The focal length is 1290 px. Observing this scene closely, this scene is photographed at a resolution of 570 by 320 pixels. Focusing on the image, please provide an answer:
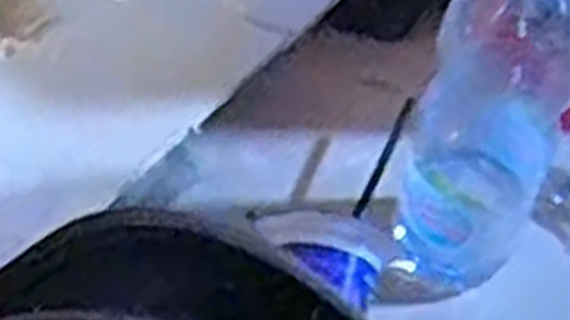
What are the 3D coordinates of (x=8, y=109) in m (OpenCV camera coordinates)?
(-0.154, -0.028, 0.720)

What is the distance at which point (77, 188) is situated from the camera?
26.75 inches

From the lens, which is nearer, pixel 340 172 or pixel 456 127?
pixel 456 127

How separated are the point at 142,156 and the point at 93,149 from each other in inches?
1.15

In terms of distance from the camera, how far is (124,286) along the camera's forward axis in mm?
430

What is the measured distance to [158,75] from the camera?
2.407 feet

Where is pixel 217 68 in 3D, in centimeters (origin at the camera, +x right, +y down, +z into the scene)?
(-3.8, -5.1, 73.0)

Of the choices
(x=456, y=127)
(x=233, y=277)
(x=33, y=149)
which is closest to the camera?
(x=233, y=277)

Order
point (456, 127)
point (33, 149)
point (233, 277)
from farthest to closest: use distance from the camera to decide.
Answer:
point (33, 149) > point (456, 127) > point (233, 277)

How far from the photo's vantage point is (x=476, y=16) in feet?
1.880

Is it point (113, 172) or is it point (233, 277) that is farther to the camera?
point (113, 172)

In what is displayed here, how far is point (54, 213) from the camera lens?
67.0 centimetres

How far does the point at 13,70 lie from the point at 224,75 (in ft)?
0.396

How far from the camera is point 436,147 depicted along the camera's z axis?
0.640 metres

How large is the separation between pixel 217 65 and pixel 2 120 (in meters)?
0.123

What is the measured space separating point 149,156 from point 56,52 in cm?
10.3

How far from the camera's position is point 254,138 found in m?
0.730

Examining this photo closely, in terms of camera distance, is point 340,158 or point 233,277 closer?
point 233,277

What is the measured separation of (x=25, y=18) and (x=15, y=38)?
0.016 m

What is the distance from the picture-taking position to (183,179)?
2.281ft

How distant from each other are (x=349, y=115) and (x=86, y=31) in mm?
161

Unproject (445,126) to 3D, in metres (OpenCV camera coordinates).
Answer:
(0.078, -0.017, 0.629)

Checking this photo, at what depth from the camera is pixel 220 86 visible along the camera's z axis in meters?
0.724
